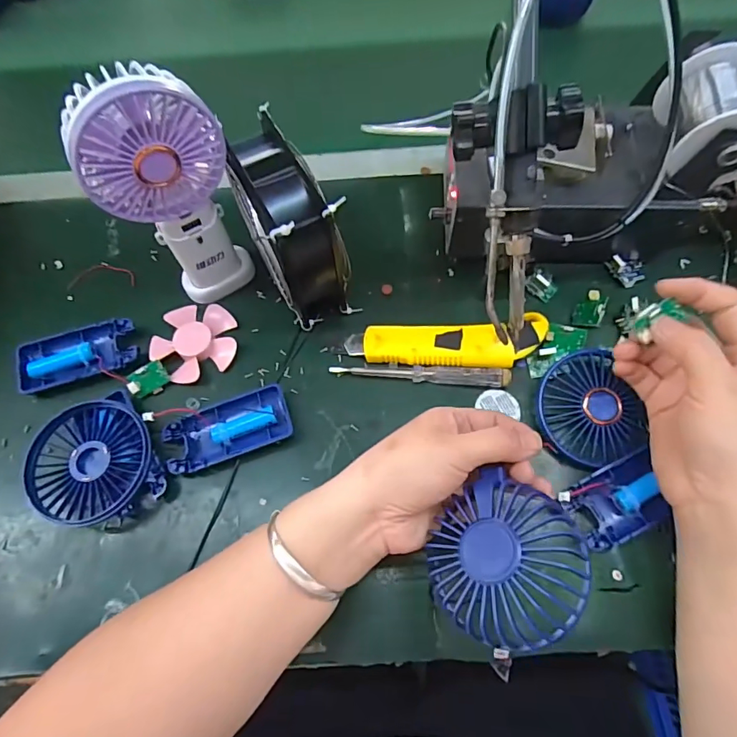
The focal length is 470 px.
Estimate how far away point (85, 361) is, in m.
0.386
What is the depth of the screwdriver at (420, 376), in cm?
37.2
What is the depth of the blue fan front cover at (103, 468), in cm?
34.8
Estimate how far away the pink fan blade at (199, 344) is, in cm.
39.6
